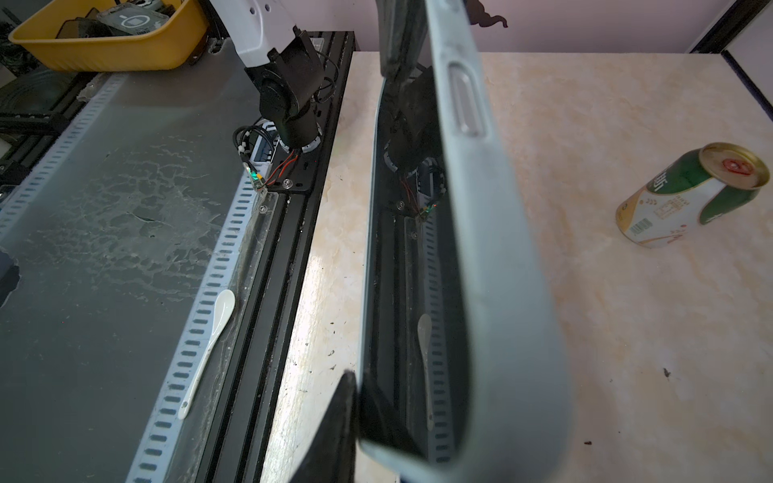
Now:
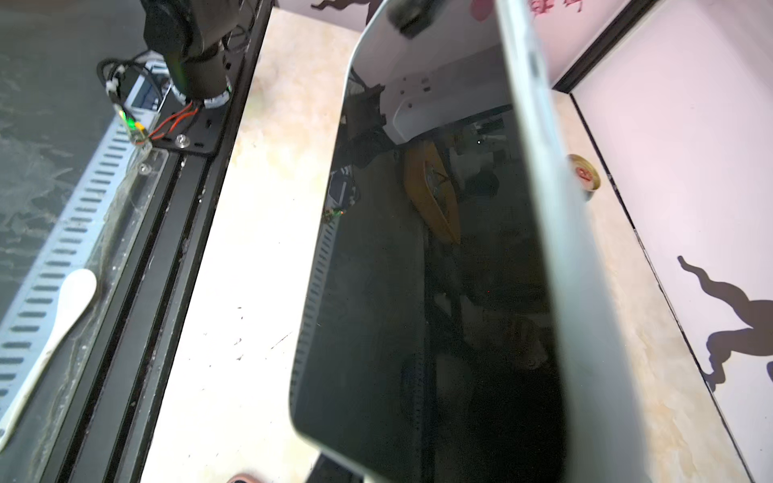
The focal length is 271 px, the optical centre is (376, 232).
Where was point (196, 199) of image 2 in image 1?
[298, 229]
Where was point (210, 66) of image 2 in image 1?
[305, 119]
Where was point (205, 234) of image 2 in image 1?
[305, 259]
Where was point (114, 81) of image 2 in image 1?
[243, 144]
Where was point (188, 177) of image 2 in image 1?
[292, 211]
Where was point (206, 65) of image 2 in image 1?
[302, 119]
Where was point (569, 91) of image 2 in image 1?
[720, 50]
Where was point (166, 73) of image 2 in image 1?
[275, 130]
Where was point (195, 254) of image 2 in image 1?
[298, 276]
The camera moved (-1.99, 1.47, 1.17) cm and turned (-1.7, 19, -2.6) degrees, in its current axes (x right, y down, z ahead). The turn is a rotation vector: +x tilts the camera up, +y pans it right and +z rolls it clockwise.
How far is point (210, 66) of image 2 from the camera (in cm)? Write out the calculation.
In image 1: (305, 119)
Lens distortion: small, but non-square pixels can throw off triangulation
Depth by eye ≈ 32.4 cm
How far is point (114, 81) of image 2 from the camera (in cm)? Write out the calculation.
In image 1: (243, 144)
Lens distortion: small, but non-square pixels can throw off triangulation
Depth by eye ≈ 33.9 cm
